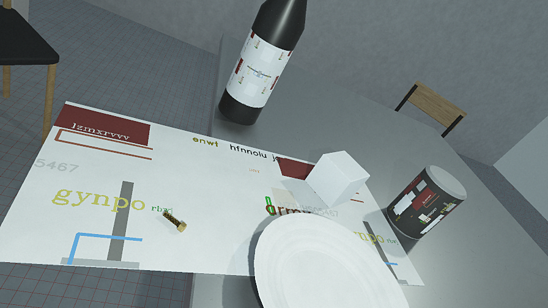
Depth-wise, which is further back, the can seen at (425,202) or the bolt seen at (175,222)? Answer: the can
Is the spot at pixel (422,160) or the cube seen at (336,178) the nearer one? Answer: the cube seen at (336,178)
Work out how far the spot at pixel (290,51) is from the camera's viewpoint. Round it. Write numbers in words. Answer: fifty centimetres
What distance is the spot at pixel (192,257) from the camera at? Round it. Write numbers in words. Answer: thirty-two centimetres
